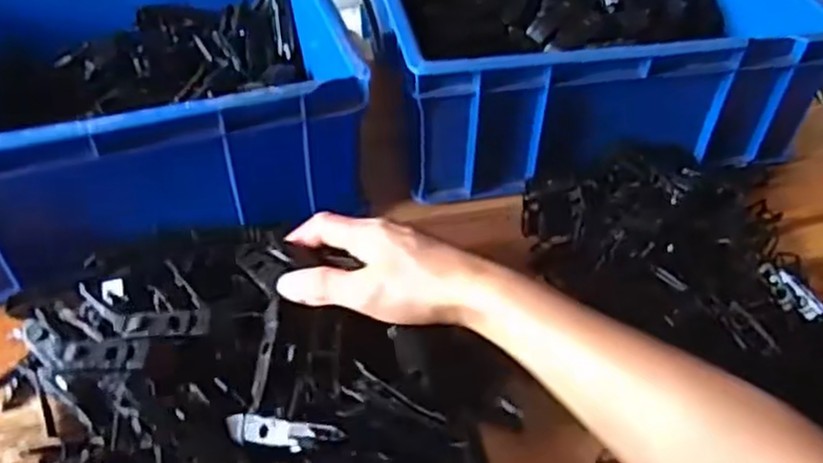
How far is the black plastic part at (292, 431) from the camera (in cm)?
35.5
